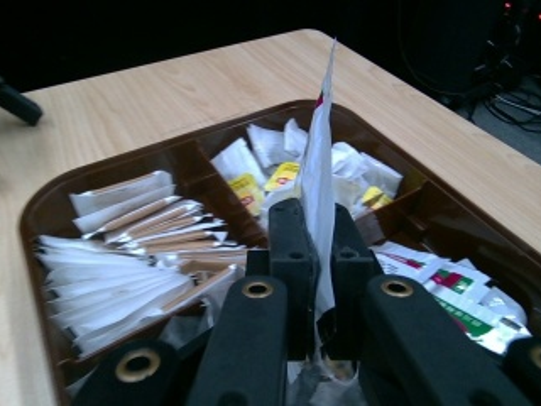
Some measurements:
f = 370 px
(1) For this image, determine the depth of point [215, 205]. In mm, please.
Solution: 285
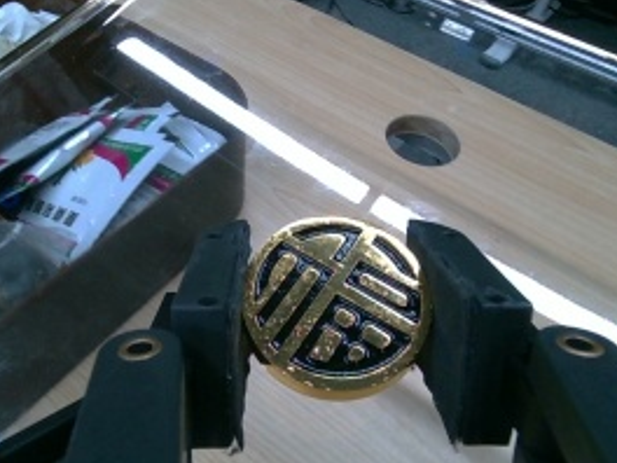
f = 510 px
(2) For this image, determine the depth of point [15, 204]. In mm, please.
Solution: 235
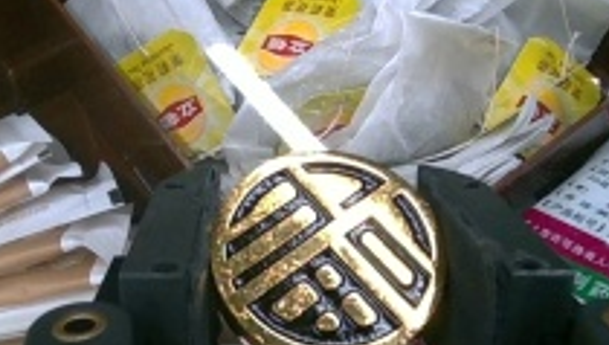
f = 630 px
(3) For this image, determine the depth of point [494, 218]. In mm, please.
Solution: 85
